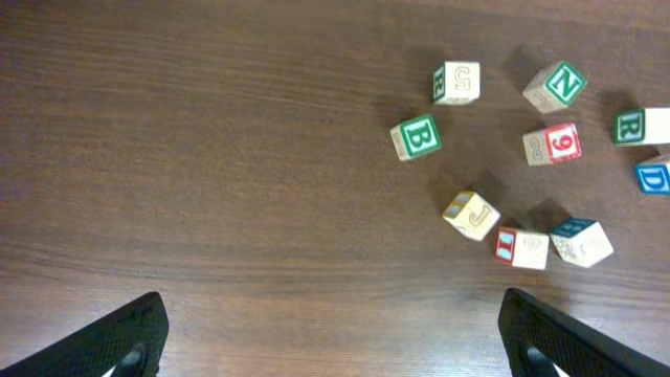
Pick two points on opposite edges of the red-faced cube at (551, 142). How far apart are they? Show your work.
Actual size ≈ 3.1 cm
Opposite edges: (547, 127), (556, 162)
Size in the image = √((556 − 547)² + (162 − 127)²) = 36 px
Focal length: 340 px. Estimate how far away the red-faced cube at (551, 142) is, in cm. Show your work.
Depth = focal length × actual size / size in the image = 340 × 3.1 / 36 = 29.3 cm
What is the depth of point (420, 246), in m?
0.318
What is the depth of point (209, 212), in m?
0.303
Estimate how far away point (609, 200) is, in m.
0.331
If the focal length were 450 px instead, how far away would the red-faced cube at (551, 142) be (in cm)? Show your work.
Depth = focal length × actual size / size in the image = 450 × 3.1 / 36 = 38.8 cm
